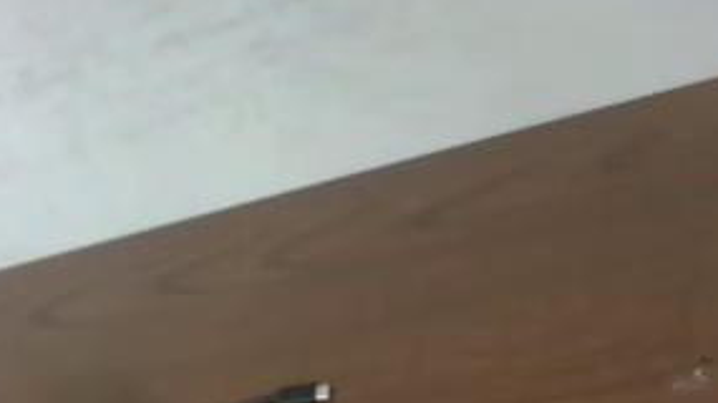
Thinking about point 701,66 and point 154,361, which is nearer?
point 154,361

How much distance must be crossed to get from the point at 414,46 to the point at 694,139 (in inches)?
8.25

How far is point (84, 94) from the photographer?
672 millimetres

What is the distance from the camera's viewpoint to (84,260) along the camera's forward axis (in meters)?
0.710

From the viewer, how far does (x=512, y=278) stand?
44.2 cm

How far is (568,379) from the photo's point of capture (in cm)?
35.5

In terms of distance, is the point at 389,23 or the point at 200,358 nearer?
the point at 200,358

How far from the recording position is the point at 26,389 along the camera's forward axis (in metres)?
0.552

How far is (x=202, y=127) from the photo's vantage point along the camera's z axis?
66.4 cm

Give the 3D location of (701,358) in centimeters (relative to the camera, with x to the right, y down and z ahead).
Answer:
(14.7, 6.7, 33.2)

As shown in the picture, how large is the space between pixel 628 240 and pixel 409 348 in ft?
0.434

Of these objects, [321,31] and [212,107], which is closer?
[321,31]

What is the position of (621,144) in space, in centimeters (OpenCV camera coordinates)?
(17.5, -3.8, 52.9)

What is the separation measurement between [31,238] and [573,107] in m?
0.478

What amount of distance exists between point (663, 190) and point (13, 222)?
0.553m

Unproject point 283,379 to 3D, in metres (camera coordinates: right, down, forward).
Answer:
(-0.039, 0.097, 0.446)

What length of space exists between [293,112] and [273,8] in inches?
3.08

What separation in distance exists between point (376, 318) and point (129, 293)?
237mm

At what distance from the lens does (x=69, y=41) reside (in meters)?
0.654

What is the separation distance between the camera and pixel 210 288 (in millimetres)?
577

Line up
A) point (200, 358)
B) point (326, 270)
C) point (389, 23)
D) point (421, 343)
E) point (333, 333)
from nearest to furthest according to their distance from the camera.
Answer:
point (421, 343) < point (333, 333) < point (200, 358) < point (326, 270) < point (389, 23)

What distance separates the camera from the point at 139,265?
0.660 meters

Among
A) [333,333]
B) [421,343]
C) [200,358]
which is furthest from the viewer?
[200,358]
